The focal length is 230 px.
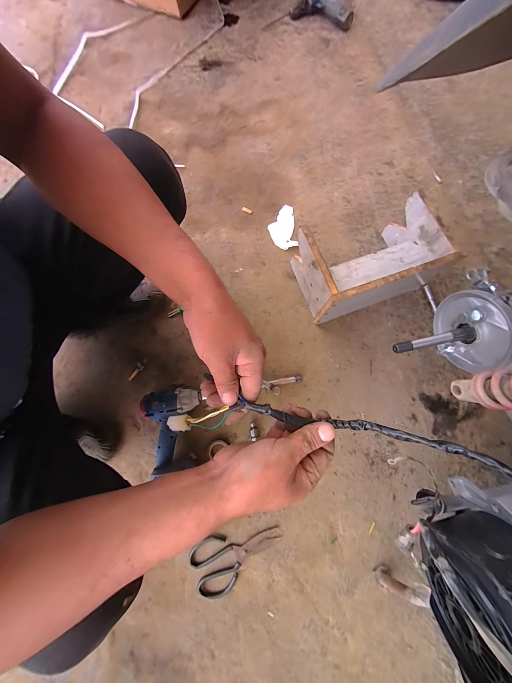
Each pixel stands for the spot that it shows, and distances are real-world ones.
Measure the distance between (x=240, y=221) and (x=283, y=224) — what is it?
0.125 meters

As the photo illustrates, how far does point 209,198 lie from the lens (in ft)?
2.301

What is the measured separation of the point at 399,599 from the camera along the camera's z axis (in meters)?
0.499

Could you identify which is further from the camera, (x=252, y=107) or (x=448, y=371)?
(x=252, y=107)

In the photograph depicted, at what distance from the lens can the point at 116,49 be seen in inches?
32.91

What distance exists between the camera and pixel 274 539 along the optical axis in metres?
0.525

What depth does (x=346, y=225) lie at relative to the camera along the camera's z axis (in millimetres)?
682

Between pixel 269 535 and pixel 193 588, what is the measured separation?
0.197m

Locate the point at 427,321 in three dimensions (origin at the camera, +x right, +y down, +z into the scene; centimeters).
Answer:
(46.1, -5.3, 62.6)

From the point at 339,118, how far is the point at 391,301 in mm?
654

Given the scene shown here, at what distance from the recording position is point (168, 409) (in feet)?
1.718

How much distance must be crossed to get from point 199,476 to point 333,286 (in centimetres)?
40.7

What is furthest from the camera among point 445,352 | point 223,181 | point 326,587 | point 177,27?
point 177,27

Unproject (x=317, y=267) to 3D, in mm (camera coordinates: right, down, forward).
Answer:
(129, -156, 489)

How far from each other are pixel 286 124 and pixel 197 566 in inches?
49.16

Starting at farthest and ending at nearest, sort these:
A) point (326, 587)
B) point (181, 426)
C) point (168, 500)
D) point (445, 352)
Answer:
point (326, 587) > point (445, 352) > point (181, 426) > point (168, 500)

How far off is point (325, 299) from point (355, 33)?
3.577 ft

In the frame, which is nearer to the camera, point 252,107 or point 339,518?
point 339,518

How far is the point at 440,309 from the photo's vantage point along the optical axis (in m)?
0.414

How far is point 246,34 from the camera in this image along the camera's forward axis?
851 millimetres

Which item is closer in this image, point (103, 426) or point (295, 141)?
point (103, 426)

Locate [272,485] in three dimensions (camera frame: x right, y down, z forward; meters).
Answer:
(0.015, 0.131, 0.212)

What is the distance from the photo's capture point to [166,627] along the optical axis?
49.7 centimetres
